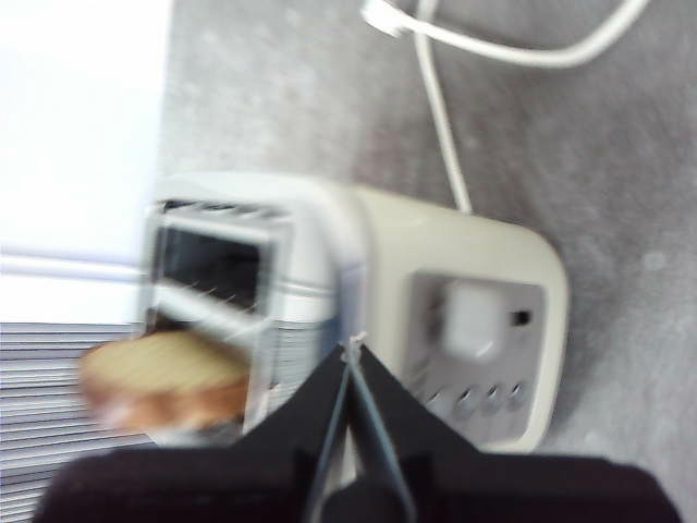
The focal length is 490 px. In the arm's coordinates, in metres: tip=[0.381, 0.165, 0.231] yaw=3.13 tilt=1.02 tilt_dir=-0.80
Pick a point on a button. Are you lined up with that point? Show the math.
Button: pixel (468, 403)
Where the gripper would land, going straight down: (647, 383)
Offset right in the image ~ -0.043 m
Offset up in the image ~ -0.011 m
Image right, in the arm's axes = (cos(yaw), sin(yaw)) = (cos(3.13), sin(3.13)) = (-1.000, 0.012)
Image up, in the arm's axes = (-sin(yaw), cos(yaw)) = (-0.012, -1.000)
Move = offset right * image right + offset up * image up = -0.043 * (-1.000, 0.012) + (-0.011) * (-0.012, -1.000) = (0.043, 0.010) m
Target = tip + move = (0.381, 0.165) + (0.043, 0.010) = (0.424, 0.175) m
Distance to move = sqrt(0.043**2 + 0.010**2) = 0.044 m
Lined up (within 0.02 m)? 0.044 >= 0.02, so no
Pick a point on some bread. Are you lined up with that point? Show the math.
Bread: pixel (178, 378)
Where the gripper would land, going straight down: (647, 383)
Offset right in the image ~ -0.133 m
Offset up in the image ~ -0.003 m
Image right, in the arm's axes = (cos(yaw), sin(yaw)) = (cos(3.13), sin(3.13)) = (-1.000, 0.012)
Image up, in the arm's axes = (-sin(yaw), cos(yaw)) = (-0.012, -1.000)
Move = offset right * image right + offset up * image up = -0.133 * (-1.000, 0.012) + (-0.003) * (-0.012, -1.000) = (0.133, 0.001) m
Target = tip + move = (0.381, 0.165) + (0.133, 0.001) = (0.514, 0.166) m
Distance to move = sqrt(0.133**2 + 0.001**2) = 0.133 m
Lined up (within 0.02 m)? 0.133 >= 0.02, so no
